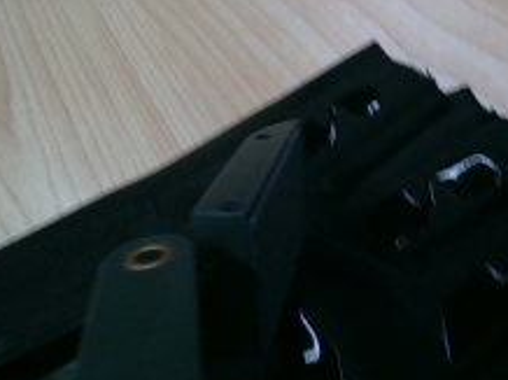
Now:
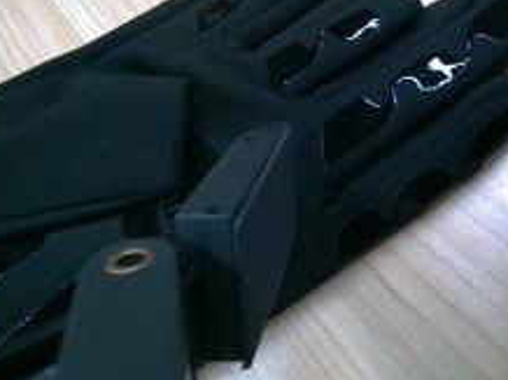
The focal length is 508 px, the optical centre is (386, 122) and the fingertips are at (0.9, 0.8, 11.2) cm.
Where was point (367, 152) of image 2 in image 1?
[493, 342]
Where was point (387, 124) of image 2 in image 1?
out of view
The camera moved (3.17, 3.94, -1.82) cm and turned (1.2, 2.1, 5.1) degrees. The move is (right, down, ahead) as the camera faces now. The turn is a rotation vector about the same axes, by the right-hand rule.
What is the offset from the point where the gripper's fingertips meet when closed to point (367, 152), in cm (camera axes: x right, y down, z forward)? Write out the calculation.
Match in image 1: (493, 342)
Lens distortion: small
Without the rotation = (493, 342) rotated by (-1.2, -2.1, -5.1) degrees = (494, 343)
Disparity in y = 343 - 152 = 191 px
Pixels from centre = 343 - 122 = 221 px
Depth = (focal length * move down - pixels from centre * move ahead) / disparity = (508 * 3.94 - 221 * (-1.82)) / 191 = (2001.52 - (-402.22)) / 191 = 2403.74 / 191 = 12.6 cm
Right of the camera = (x - centre x) * depth / focal length = (367 - 386) * 12.6 / 508 = -0.5 cm
Down from the camera = (y - centre y) * depth / focal length = (152 - 122) * 12.6 / 508 = 0.7 cm
Offset = (right, down, depth) - fingertips = (-0.5, 0.7, 12.6) - (0.9, 0.8, 11.2) = (-1.4, -0.1, 1.4) cm
If I closed now, would that point be between the fingertips? maybe
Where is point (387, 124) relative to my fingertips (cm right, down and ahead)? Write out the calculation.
Match in image 1: out of view, so can't triangulate
Depth: about 12.5 cm
Right of the camera = (x - centre x) * depth / focal length = (387 - 386) * 12.5 / 508 = 0.0 cm
Down from the camera = (y - centre y) * depth / focal length = (124 - 122) * 12.5 / 508 = 0.0 cm
Offset = (right, down, depth) - fingertips = (0.0, 0.0, 12.5) - (0.9, 0.8, 11.2) = (-0.9, -0.8, 1.3) cm
If I closed now, would that point be between the fingertips? maybe
